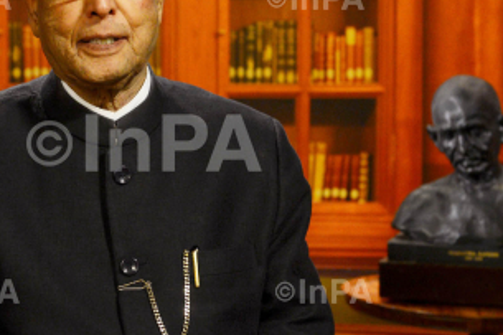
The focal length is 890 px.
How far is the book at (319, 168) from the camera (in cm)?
395.7
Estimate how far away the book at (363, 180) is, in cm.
394.1
